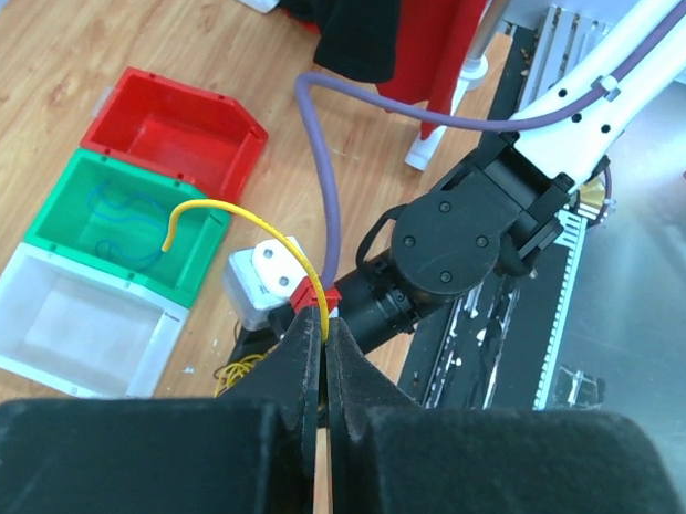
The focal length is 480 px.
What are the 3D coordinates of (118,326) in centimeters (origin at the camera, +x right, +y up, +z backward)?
(-25.9, -8.0, -53.9)

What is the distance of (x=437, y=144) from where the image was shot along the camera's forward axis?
0.64 m

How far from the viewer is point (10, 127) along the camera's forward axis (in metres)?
0.61

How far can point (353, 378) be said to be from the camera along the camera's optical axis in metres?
0.09

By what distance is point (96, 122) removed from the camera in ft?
1.74

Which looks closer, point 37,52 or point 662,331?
point 662,331

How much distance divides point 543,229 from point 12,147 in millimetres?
638

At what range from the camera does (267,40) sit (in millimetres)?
689

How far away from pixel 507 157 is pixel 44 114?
1.968 ft

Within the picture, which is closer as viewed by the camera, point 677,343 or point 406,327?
point 406,327

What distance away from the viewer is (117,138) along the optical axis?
1.892 ft

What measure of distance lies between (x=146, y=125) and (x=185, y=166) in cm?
8.2

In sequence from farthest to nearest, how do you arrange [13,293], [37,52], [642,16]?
[37,52]
[13,293]
[642,16]

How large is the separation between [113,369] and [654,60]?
55.4 cm

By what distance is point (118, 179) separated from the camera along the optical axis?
21.48 inches

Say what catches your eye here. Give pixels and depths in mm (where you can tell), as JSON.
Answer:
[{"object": "thin yellow wire", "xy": [212, 203]}, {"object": "loose blue wire", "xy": [111, 216]}, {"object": "green plastic bin", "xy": [196, 255], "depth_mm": 530}]

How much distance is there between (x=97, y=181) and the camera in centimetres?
56.1

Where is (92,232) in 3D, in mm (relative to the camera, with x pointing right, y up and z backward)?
(-307, 30, -570)
